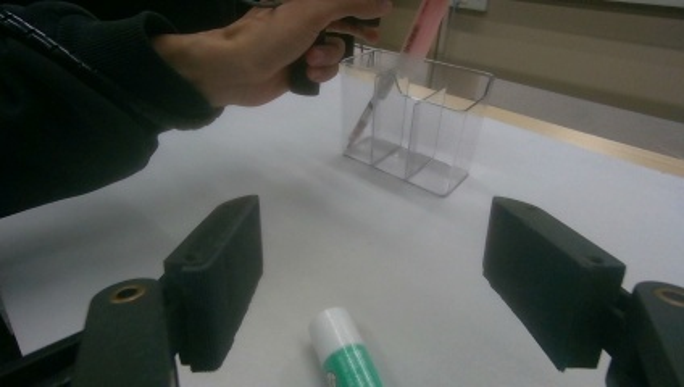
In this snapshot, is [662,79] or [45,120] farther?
[662,79]

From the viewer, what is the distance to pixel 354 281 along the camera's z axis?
9.74 inches

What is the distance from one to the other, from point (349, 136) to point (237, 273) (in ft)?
0.985

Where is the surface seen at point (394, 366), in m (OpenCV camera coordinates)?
(0.030, 0.098, 0.198)

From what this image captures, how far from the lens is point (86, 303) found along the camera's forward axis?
0.754 ft

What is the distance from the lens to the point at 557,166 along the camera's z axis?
1.222ft

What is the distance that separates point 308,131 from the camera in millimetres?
432

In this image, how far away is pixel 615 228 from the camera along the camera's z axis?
0.295 m

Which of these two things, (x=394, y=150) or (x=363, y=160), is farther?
(x=363, y=160)

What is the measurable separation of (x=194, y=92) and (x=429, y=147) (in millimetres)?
194

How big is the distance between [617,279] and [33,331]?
29.0 cm

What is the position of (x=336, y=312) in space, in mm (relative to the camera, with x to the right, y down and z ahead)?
(-3, 68, 201)

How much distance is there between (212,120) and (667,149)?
7.580 ft

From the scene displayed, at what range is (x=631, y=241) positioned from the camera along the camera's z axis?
28.2 cm

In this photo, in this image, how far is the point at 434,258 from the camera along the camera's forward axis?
26.5 centimetres

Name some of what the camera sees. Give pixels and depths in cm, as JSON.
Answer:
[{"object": "glue stick", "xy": [347, 358], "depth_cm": 17.5}]

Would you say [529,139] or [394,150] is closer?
[394,150]

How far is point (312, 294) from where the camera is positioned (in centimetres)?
23.8
